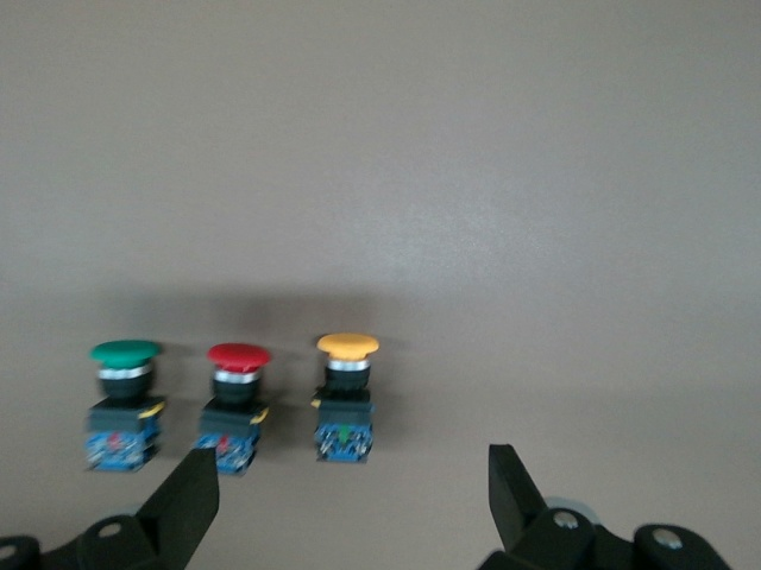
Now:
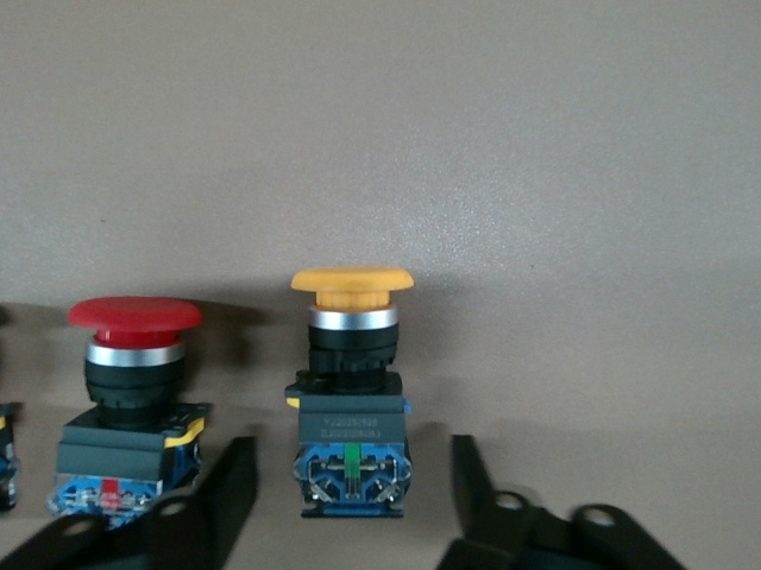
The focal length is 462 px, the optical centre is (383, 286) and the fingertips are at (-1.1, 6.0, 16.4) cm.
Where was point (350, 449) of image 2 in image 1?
[342, 428]
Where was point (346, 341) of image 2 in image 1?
[344, 375]
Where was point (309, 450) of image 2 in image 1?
[322, 428]
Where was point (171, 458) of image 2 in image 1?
[252, 429]
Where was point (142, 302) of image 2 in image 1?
[241, 349]
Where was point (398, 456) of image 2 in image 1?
[366, 432]
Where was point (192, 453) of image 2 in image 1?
[259, 426]
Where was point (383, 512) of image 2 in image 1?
[357, 460]
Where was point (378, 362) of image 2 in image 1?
[358, 386]
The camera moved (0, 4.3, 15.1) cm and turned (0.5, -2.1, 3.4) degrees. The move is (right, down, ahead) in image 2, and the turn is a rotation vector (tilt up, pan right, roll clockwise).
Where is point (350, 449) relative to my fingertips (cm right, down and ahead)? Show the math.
Match in image 1: (342, 428)
Lens distortion: small, but the point shifts too little to triangulate reliably
Estimated depth ≈ 14.6 cm
Right of the camera = (x − centre x) × depth / focal length = (350 − 383) × 14.6 / 462 = -1.0 cm
Down from the camera = (y − centre y) × depth / focal length = (449 − 286) × 14.6 / 462 = 5.2 cm
From the fingertips = (right, down, depth) − fingertips = (-1.0, 5.2, 14.6) − (-1.1, 6.0, 16.4) = (0.1, -0.8, -1.8) cm
Is that point where the fingertips would close? maybe
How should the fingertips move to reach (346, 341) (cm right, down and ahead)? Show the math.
Match in image 1: (344, 375)
Lens distortion: small
Corrected for the turn = (344, 375) rotated by (-0.5, 2.1, -3.4) degrees = (366, 381)
Shift in y = 381 − 341 = 40 px
Pixels from centre = 381 − 286 = 95 px
Depth = (focal length × move down − pixels from centre × move ahead) / shift = (462 × 4.3 − 95 × 15.1) / 40 = (1986.6 − 1434.5) / 40 = 552.1 / 40 = 13.8 cm
Right of the camera = (x − centre x) × depth / focal length = (346 − 383) × 13.8 / 462 = -1.1 cm
Down from the camera = (y − centre y) × depth / focal length = (341 − 286) × 13.8 / 462 = 1.6 cm
From the fingertips = (right, down, depth) − fingertips = (-1.1, 1.6, 13.8) − (-1.1, 6.0, 16.4) = (0.0, -4.4, -2.6) cm
Is that point where the fingertips would close? no
